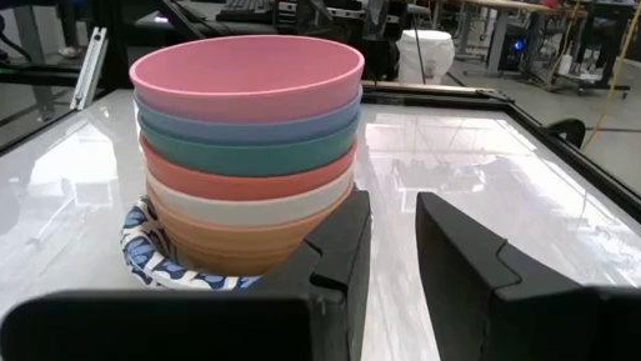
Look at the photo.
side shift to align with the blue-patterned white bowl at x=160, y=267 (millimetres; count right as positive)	-129
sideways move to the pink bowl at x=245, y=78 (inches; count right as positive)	-4.0
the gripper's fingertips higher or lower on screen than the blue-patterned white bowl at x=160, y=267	higher
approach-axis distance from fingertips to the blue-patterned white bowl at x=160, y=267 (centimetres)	10.6
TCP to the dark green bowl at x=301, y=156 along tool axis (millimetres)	122
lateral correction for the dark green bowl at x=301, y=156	left
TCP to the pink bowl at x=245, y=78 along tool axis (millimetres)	238
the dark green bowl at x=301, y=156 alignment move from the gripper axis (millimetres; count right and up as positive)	(-41, -36)
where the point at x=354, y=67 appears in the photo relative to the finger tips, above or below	above
